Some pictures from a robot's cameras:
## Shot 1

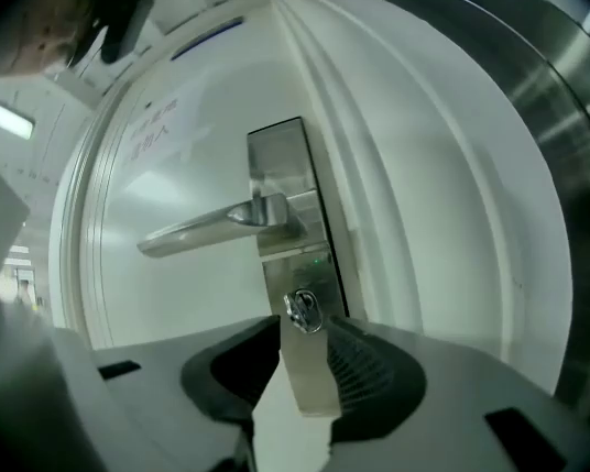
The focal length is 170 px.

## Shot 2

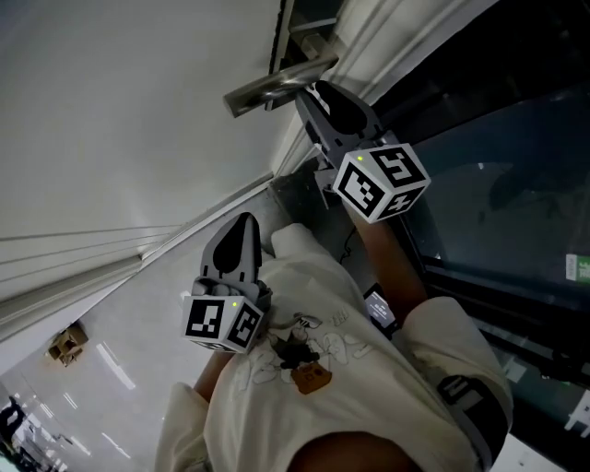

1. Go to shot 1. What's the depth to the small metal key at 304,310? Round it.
Approx. 13 centimetres
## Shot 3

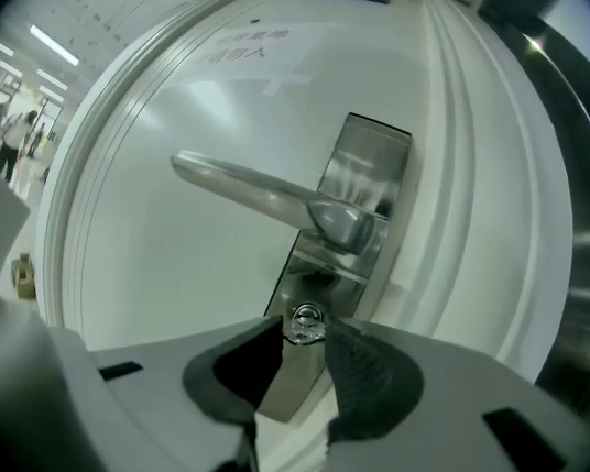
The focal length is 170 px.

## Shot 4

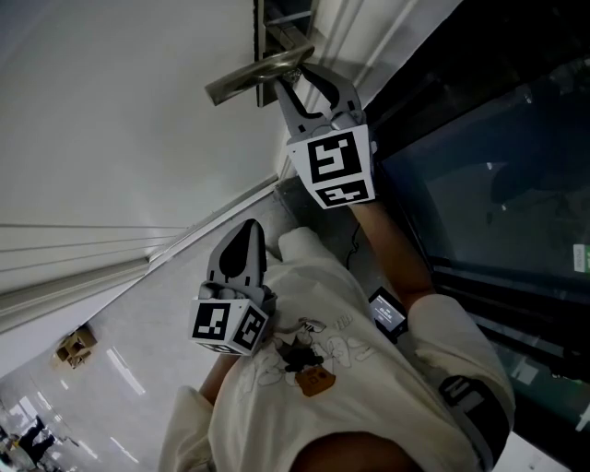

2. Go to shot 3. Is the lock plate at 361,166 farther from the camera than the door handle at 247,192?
Yes
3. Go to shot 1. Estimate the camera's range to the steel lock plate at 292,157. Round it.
Approx. 16 centimetres
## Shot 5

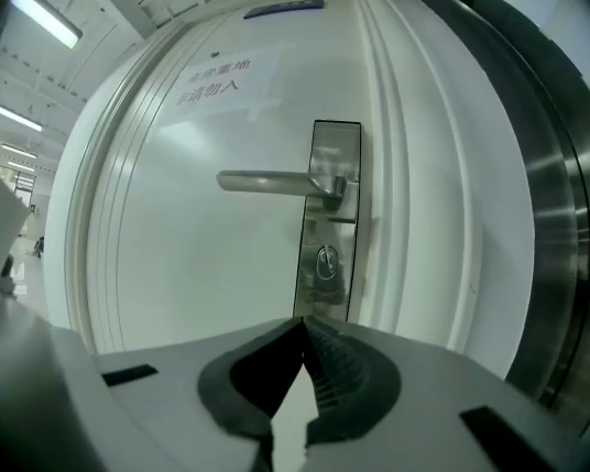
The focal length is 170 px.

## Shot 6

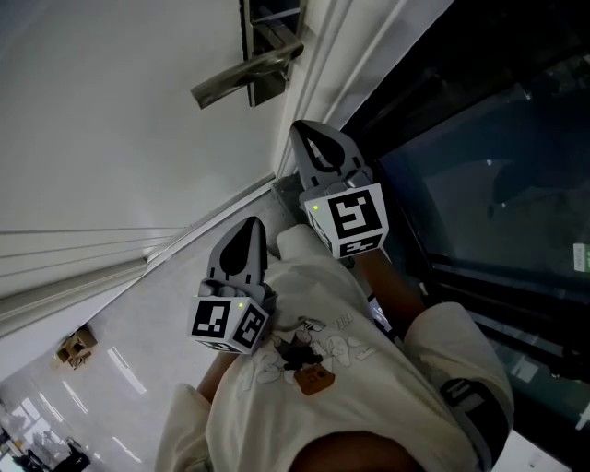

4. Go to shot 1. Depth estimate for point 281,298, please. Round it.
Approx. 14 centimetres
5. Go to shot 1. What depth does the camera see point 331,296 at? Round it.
Approx. 13 centimetres
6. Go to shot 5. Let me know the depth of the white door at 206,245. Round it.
Approx. 24 centimetres
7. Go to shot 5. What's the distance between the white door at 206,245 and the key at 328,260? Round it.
Approx. 18 centimetres
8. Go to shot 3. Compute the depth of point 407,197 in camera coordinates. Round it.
Approx. 13 centimetres
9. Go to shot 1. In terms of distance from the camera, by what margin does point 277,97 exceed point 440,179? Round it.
Approx. 10 centimetres
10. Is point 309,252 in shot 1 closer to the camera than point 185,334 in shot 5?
Yes
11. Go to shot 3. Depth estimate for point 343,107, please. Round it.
Approx. 15 centimetres
